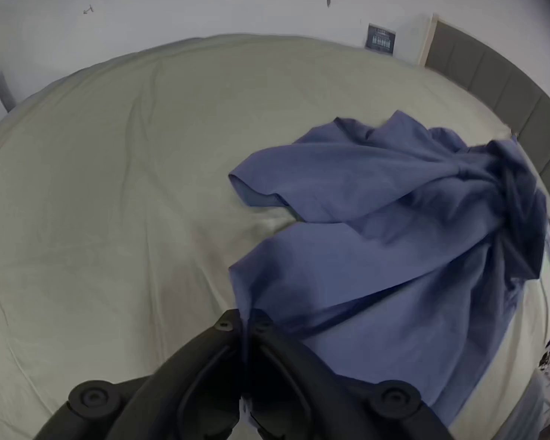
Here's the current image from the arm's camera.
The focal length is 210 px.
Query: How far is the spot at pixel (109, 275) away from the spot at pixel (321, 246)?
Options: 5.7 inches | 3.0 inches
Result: 5.7 inches
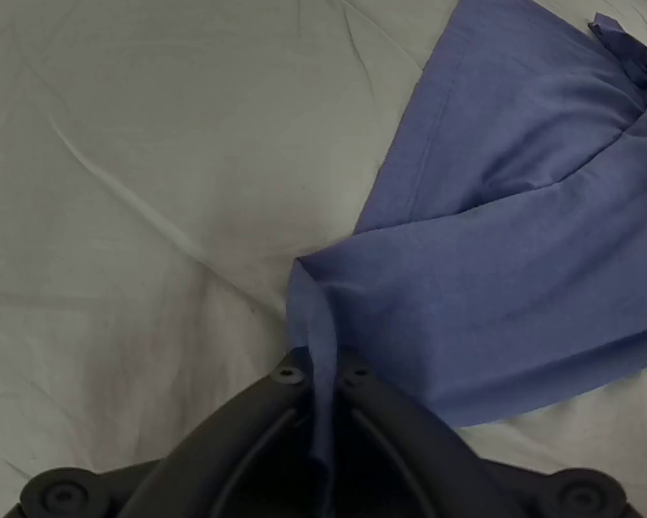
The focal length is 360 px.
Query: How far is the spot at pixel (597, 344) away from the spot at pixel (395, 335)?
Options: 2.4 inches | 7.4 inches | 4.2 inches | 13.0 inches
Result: 4.2 inches
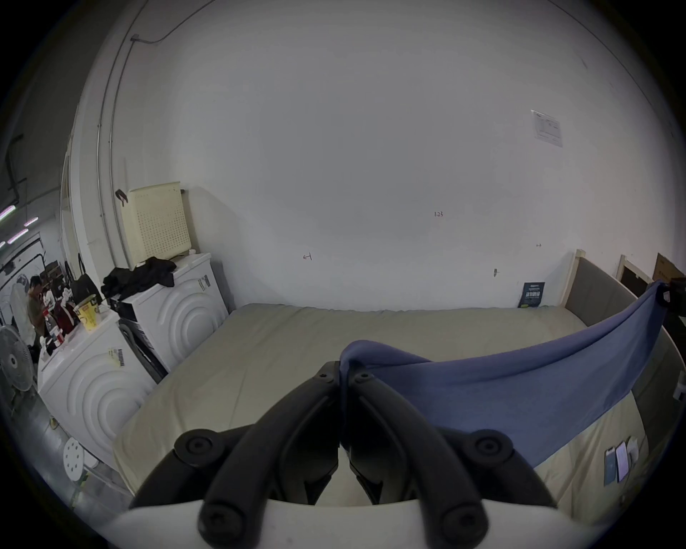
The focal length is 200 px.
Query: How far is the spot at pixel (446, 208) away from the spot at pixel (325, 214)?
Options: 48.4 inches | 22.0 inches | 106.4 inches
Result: 22.0 inches
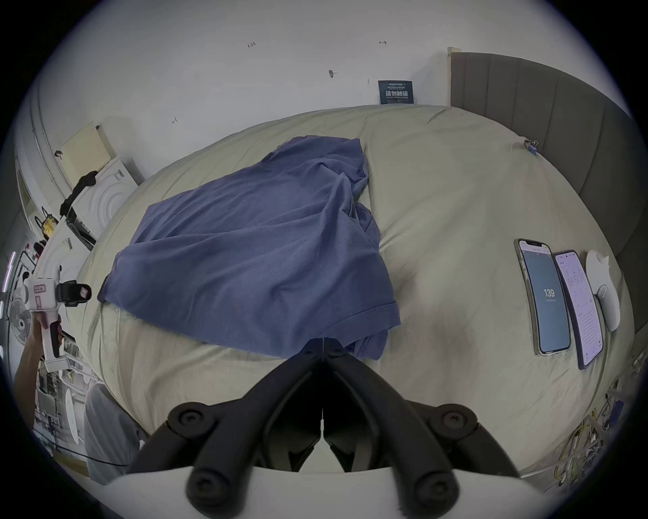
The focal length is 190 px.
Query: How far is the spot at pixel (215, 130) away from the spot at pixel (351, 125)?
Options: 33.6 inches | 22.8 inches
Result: 33.6 inches
